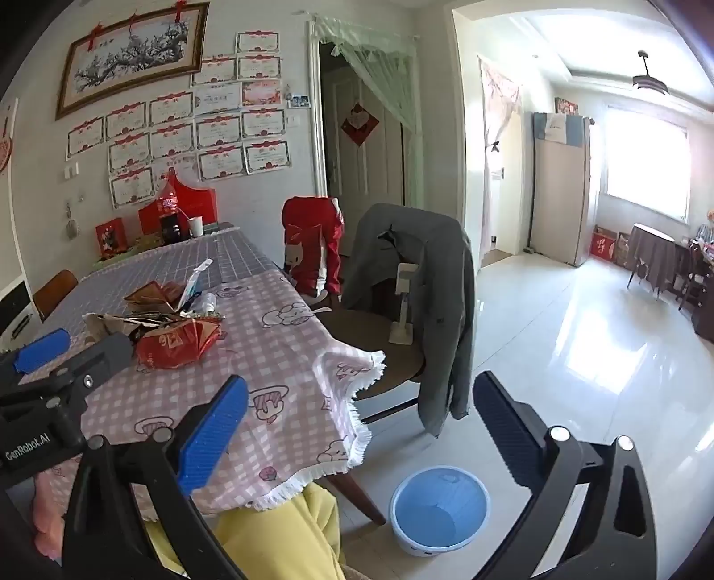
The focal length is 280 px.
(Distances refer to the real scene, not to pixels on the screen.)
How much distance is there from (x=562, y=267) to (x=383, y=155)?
2285 mm

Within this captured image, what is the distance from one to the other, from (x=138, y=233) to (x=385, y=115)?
208.1 cm

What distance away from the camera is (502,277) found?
2.251 m

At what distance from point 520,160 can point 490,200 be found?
34.95 inches

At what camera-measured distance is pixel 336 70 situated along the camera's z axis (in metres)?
2.014

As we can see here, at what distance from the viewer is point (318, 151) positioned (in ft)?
5.136

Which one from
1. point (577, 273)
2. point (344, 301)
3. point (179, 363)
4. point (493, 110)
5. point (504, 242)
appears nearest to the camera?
point (179, 363)

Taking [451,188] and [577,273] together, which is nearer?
[451,188]

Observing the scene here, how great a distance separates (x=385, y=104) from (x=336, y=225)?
4.223 ft

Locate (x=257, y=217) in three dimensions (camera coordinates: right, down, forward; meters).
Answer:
(-0.607, -0.486, 1.518)

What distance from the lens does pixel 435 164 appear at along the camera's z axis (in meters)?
1.967

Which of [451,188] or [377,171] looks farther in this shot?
[377,171]

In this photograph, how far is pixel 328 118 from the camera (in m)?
2.329

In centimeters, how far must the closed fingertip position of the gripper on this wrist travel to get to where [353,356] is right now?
24.5

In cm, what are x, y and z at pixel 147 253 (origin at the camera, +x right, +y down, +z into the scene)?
(-89.6, -19.2, 89.5)

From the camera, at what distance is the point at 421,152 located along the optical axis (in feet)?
6.534

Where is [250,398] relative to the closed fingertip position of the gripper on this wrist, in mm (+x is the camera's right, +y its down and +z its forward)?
(-122, 75, 146)

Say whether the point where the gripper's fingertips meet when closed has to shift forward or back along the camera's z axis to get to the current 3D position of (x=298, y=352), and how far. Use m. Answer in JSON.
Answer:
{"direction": "forward", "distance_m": 0.202}

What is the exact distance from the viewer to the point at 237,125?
1.230 meters

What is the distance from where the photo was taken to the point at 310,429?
1.123 ft

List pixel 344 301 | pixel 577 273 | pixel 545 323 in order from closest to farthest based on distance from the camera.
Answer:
pixel 344 301
pixel 545 323
pixel 577 273

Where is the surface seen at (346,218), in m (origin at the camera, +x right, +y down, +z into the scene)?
(-0.125, -0.821, 2.730)

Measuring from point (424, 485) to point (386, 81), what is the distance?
232.2 centimetres

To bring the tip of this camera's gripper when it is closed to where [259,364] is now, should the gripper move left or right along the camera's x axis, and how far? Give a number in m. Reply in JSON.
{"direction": "left", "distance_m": 0.122}

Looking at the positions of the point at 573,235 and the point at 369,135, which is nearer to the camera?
the point at 369,135

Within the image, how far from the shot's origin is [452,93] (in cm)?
156.2

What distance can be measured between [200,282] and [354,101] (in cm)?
235.8
